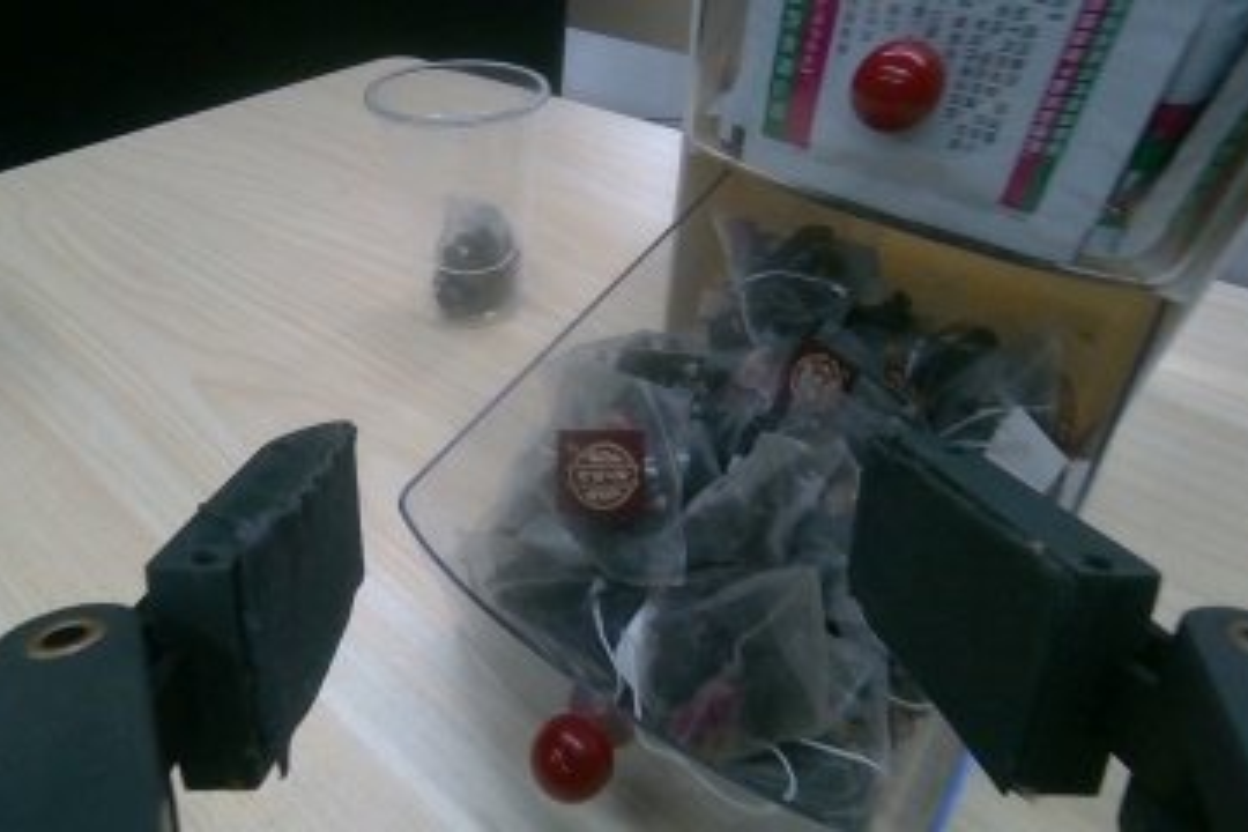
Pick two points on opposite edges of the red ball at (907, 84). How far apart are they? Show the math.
Real size ≈ 1.7 cm
Endpoints: (854, 84), (944, 84)
Size in pixels = 944 - 854 = 90 px
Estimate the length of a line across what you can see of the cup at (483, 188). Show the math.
Real size ≈ 10.4 cm
Endpoints: (447, 59), (516, 303)
Size in pixels = √((516 - 447)² + (303 - 59)²) = 254 px
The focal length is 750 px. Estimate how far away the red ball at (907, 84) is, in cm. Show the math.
Depth = focal length × real size / size in pixels = 750 × 1.7 / 90 = 14.2 cm
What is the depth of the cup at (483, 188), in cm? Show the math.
Depth = focal length × real size / size in pixels = 750 × 10.4 / 254 = 30.7 cm
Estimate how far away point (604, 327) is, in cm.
21.0
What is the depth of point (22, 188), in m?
0.442
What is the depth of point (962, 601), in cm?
7.6
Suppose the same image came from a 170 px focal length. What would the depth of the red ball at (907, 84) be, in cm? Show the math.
Depth = focal length × real size / size in pixels = 170 × 1.7 / 90 = 3.2 cm
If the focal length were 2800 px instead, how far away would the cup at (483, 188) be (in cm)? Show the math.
Depth = focal length × real size / size in pixels = 2800 × 10.4 / 254 = 114.6 cm
